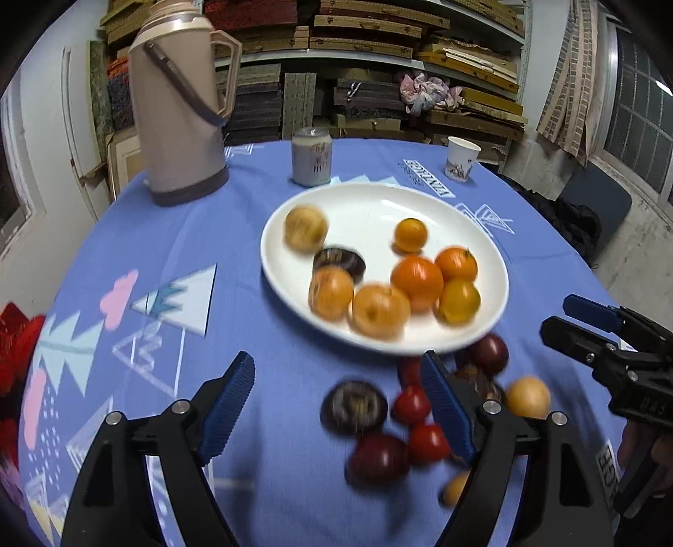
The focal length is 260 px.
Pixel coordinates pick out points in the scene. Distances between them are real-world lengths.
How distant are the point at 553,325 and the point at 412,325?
12.1 cm

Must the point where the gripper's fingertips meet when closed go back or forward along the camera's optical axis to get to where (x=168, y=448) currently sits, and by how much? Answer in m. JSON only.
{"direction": "back", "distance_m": 0.080}

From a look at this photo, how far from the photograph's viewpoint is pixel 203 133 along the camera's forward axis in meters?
0.314

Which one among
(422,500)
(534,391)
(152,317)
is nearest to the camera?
(422,500)

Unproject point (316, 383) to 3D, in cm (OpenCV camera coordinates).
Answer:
(-1.6, 7.2, 18.4)

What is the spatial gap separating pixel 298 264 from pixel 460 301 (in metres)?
0.158

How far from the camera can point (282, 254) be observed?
9.89 inches

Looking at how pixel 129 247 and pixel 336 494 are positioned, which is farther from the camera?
pixel 129 247

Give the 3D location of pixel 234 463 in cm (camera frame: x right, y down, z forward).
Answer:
(-7.0, 12.0, 13.6)

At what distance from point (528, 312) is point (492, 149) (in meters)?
1.543

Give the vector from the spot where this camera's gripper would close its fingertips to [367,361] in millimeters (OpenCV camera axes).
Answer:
(24, 25, 68)

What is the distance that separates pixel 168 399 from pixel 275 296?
137mm

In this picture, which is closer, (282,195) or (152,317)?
(152,317)

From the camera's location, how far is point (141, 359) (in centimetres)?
17.9

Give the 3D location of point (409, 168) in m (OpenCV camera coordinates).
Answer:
(0.151, -0.248, 0.488)

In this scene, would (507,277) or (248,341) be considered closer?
(248,341)

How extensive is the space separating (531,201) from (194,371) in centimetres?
144.6

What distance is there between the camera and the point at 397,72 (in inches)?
41.50

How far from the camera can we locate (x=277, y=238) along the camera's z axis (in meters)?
0.255

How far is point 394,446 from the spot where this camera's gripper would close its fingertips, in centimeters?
6.6

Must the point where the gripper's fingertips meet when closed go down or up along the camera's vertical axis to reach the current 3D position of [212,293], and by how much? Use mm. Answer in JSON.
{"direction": "up", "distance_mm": 27}

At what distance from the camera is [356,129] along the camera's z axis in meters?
1.206

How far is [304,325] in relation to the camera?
21.9 centimetres

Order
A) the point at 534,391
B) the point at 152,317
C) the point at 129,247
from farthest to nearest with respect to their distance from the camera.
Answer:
1. the point at 129,247
2. the point at 152,317
3. the point at 534,391

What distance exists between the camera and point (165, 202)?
0.355 metres

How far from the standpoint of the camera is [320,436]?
0.156m

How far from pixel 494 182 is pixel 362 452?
0.612 m
